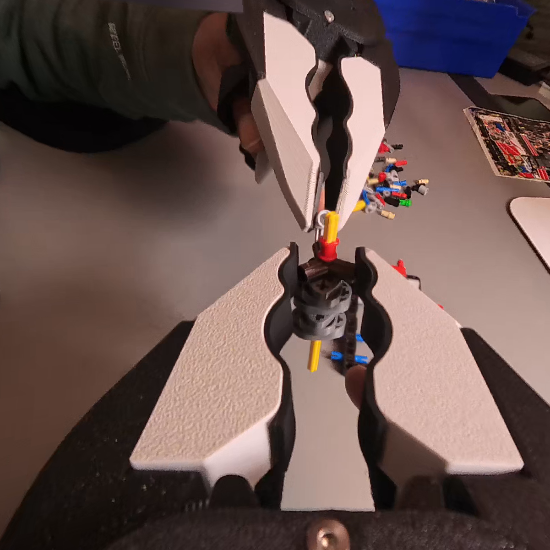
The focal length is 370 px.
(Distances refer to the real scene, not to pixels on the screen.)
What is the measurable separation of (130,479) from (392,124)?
0.481 m

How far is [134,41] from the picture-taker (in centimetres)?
27.7

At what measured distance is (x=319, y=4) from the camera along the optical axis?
0.185m

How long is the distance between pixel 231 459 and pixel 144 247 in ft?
0.824

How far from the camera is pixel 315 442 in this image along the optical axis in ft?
0.665

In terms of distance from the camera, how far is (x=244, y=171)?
36.5 cm

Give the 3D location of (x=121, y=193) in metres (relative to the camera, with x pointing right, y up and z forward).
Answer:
(-0.124, 0.068, 0.334)

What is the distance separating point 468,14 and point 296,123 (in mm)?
550

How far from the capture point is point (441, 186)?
371 mm

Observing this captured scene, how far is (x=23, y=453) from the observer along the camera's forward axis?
7.90 inches

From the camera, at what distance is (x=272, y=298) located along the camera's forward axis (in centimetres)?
10.4

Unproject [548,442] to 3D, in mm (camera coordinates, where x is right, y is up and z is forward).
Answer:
(49, -30, 59)

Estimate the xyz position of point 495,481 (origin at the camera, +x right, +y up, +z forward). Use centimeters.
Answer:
(3.6, -3.4, 5.5)

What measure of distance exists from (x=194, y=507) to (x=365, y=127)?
15.9 cm

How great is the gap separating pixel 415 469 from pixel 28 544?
61 millimetres

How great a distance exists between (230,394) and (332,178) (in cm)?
11.3

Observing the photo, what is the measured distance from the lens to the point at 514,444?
59mm

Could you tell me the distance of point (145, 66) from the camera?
0.918ft
